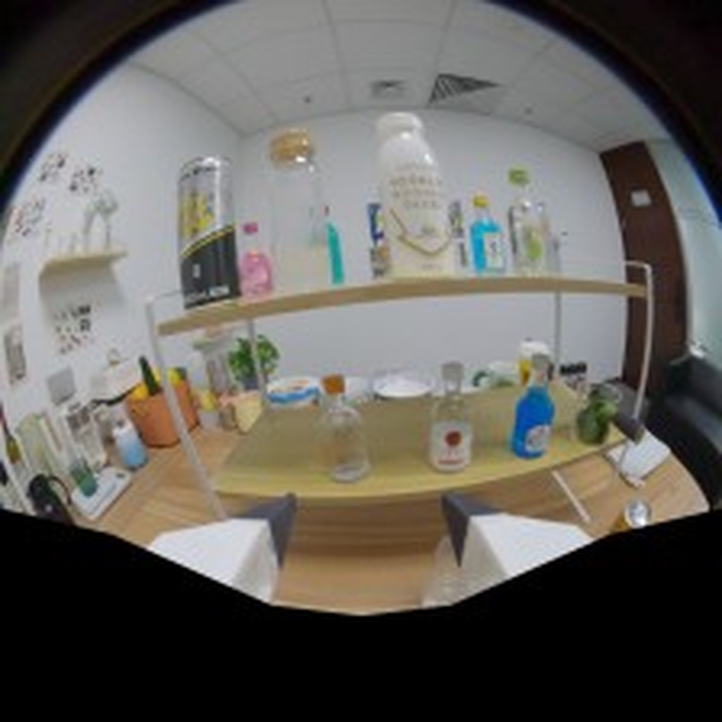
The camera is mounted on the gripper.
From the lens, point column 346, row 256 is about one hundred ninety-one centimetres away.
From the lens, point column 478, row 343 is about two hundred three centimetres away.
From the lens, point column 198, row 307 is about twenty centimetres away.
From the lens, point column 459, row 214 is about one hundred seventy-six centimetres away.
